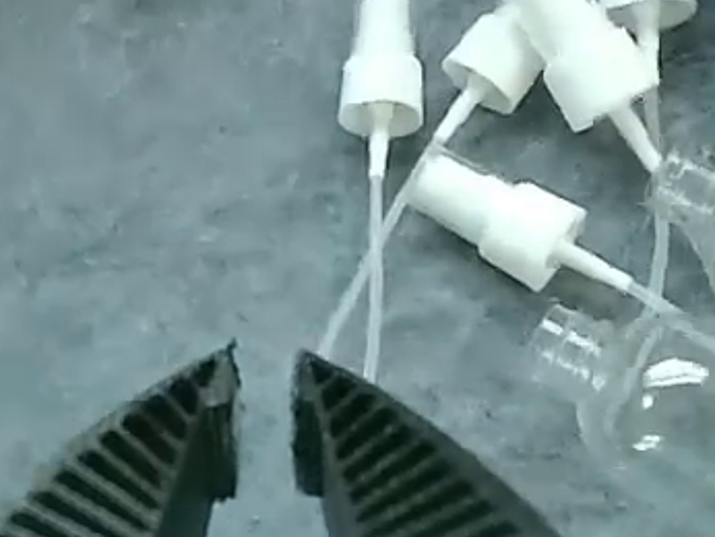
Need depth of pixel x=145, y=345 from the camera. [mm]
257 millimetres
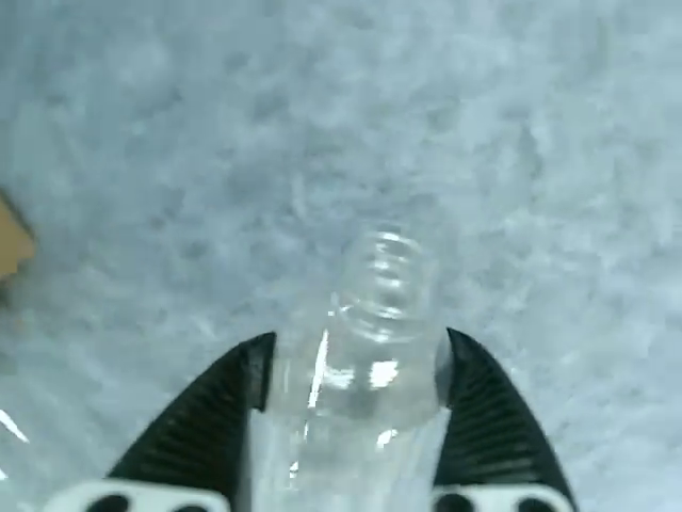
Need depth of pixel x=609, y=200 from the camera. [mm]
101 millimetres
